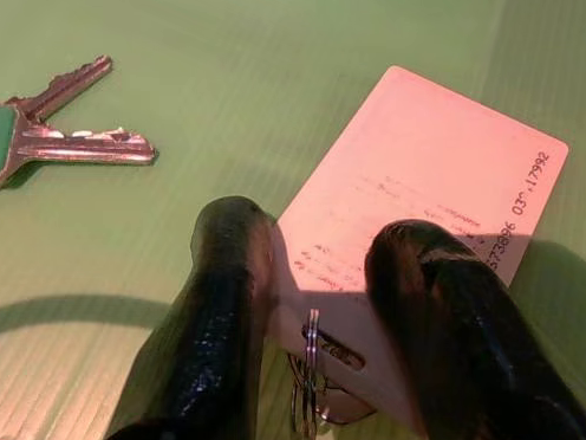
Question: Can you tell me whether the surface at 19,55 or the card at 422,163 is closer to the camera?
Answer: card at 422,163

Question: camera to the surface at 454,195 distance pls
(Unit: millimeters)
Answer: 116

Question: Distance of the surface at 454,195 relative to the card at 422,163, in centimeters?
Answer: 1.1

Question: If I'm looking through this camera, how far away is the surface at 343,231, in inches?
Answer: 4.4

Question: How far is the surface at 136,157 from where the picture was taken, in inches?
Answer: 4.9

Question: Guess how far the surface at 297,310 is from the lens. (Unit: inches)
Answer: 4.0

